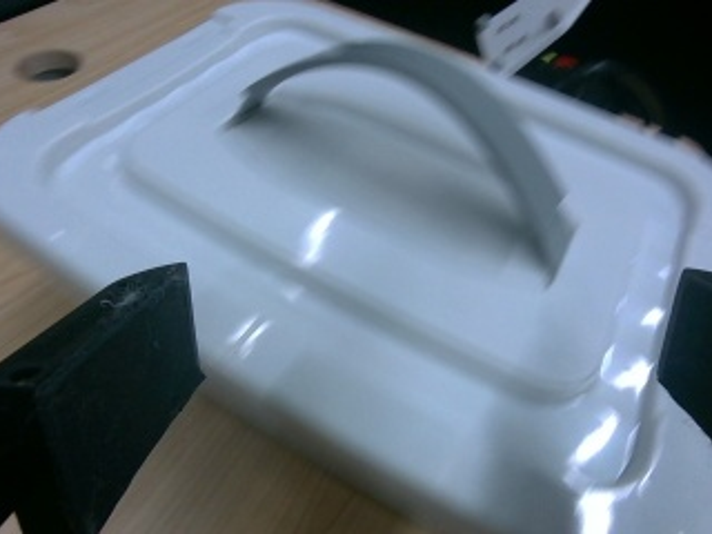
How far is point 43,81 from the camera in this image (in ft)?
1.393

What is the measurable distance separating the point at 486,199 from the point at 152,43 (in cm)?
39.9

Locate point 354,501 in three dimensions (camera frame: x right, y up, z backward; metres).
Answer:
(0.000, -0.109, -0.224)

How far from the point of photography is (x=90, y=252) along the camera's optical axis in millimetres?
160

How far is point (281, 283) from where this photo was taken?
157 millimetres

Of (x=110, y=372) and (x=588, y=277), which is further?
(x=588, y=277)

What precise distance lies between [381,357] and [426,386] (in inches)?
0.61

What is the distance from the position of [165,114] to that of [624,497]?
20.9 cm

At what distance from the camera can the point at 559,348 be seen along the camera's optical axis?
0.147 m

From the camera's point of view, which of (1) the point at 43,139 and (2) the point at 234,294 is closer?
(2) the point at 234,294

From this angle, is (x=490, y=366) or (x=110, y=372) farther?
(x=490, y=366)

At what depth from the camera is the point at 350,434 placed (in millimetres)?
129

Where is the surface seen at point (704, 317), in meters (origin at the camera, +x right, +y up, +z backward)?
(0.055, -0.008, -0.073)

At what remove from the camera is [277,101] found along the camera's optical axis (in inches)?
8.24

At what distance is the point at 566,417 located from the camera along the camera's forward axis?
135 mm

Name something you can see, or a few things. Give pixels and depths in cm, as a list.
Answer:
- lid [357, 223]: 17.2 cm

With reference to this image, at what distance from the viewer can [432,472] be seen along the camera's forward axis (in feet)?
0.407

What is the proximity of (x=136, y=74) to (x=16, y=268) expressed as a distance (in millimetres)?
160
